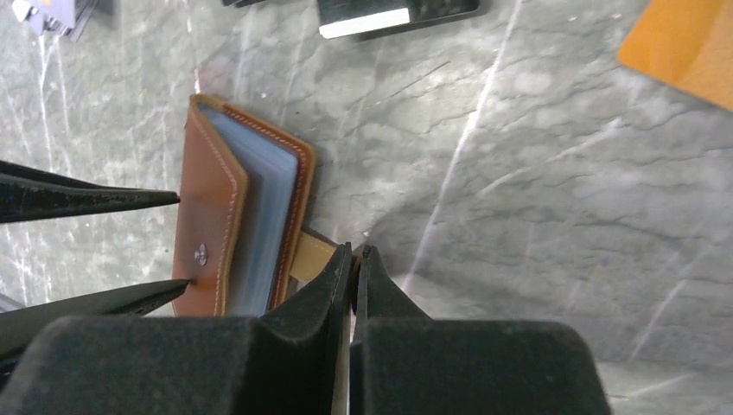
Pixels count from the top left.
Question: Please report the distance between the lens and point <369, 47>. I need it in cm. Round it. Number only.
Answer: 14

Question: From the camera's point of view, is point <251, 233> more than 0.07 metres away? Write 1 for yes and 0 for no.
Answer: 1

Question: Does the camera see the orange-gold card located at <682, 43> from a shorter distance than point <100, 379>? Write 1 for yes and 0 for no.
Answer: 0

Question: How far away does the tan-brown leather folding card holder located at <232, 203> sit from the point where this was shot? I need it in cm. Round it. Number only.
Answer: 13

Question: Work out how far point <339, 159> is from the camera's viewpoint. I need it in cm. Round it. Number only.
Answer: 15

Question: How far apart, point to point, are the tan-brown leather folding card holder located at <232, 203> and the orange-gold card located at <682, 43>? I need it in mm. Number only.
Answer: 141

